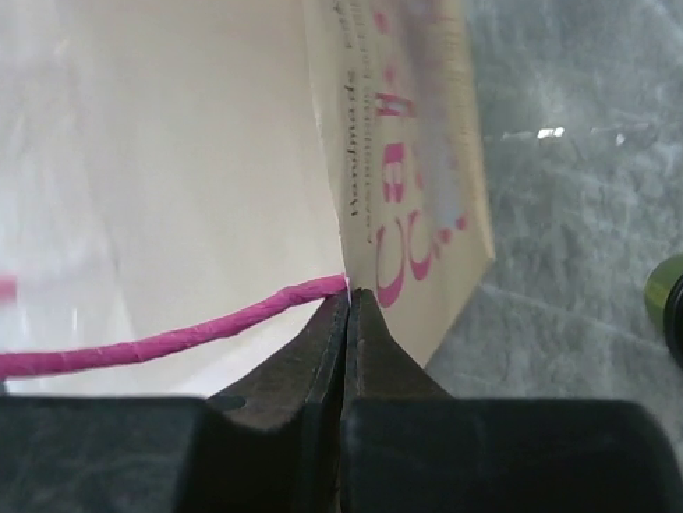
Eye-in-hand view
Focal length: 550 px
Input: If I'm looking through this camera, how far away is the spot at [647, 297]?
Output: Approximately 393mm.
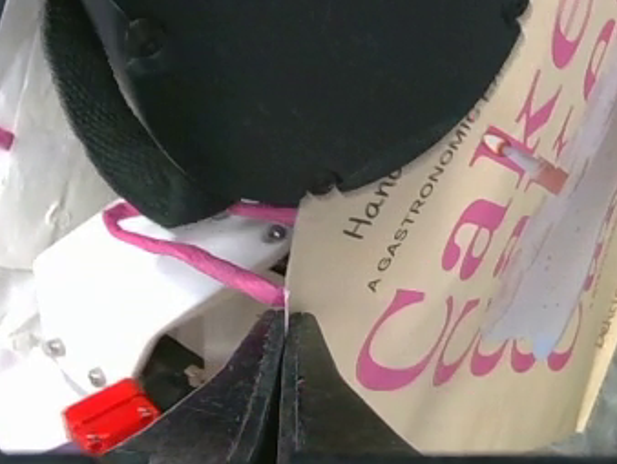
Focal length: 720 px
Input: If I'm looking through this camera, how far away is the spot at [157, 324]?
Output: Approximately 181mm.
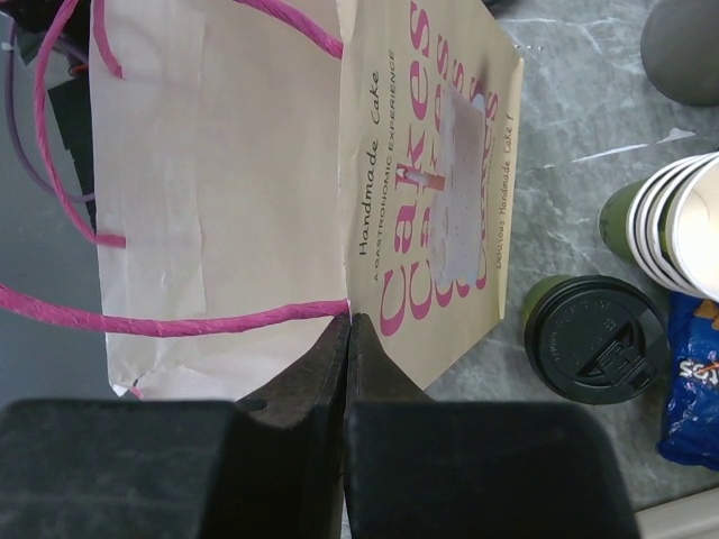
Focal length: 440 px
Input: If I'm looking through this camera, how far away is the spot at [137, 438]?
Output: Approximately 32mm.
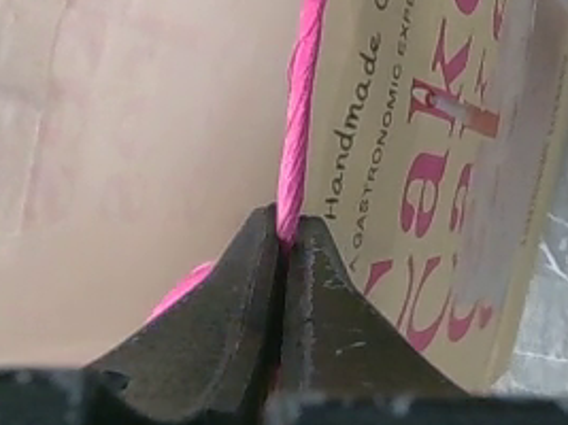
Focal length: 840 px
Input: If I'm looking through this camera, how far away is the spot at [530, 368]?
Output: Approximately 546mm.
